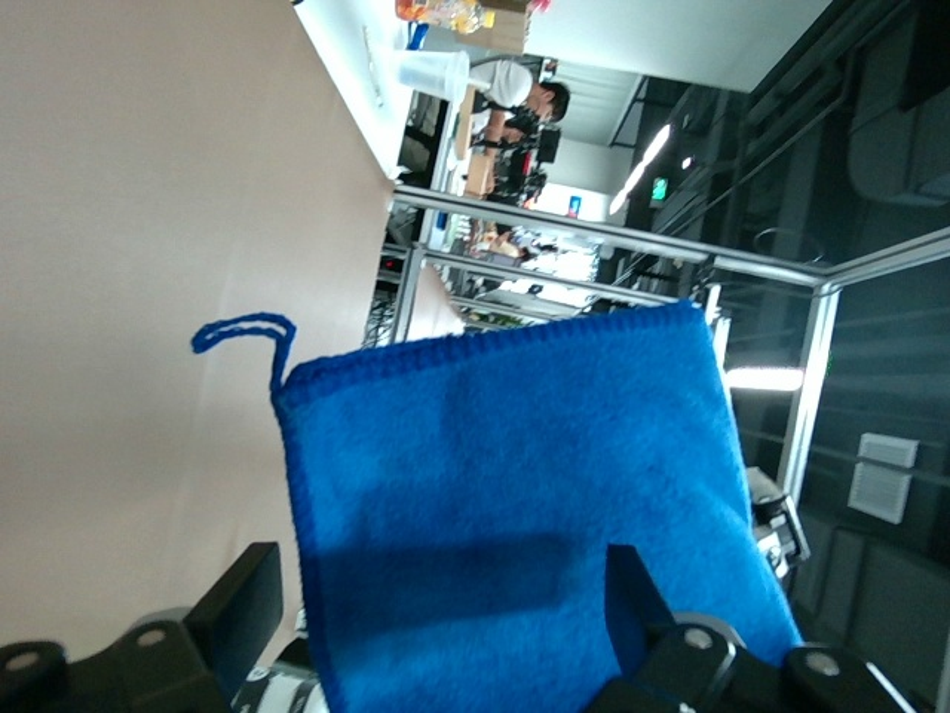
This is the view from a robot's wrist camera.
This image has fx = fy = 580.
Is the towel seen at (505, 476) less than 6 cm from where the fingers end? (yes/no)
yes

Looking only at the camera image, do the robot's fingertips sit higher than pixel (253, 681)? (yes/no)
yes

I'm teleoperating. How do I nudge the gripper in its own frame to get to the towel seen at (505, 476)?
right by 1.8 cm, up by 2.9 cm, forward by 0.7 cm

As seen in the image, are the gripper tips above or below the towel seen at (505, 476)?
below

